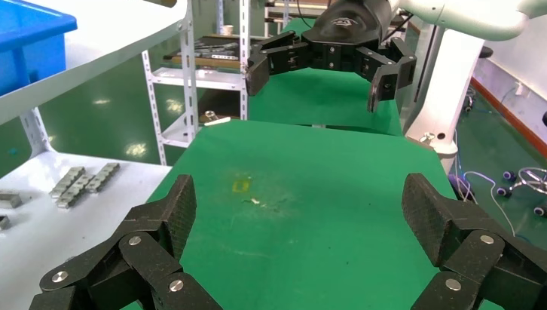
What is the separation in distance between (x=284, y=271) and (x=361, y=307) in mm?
115

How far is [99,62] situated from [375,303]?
0.495m

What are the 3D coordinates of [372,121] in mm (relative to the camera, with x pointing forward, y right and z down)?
(1297, 392, -134)

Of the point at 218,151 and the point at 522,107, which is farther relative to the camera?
the point at 522,107

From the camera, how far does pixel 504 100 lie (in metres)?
2.997

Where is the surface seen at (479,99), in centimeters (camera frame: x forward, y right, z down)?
(330.1, 208.9, -55.8)

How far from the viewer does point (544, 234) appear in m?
1.777

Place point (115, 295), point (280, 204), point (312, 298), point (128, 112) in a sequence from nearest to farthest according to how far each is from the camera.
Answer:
point (115, 295), point (312, 298), point (280, 204), point (128, 112)

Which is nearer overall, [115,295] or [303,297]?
[115,295]

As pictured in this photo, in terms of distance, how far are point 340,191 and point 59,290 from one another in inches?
22.72

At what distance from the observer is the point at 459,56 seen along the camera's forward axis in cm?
152.6

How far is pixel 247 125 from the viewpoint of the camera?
2.739ft

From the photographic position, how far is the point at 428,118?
1697mm

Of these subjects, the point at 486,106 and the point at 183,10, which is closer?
the point at 183,10

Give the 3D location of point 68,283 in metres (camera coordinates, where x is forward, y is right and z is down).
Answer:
(0.089, -0.057, 0.036)

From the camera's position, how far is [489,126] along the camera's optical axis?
9.263 feet

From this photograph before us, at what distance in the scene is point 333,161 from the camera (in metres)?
0.716

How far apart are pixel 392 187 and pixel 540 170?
225.5 cm

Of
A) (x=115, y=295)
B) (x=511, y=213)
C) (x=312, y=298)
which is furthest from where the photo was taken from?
(x=511, y=213)

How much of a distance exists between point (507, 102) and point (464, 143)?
0.843 m

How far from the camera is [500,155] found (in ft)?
7.949

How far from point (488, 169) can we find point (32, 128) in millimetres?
2564

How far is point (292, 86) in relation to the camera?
1295 millimetres
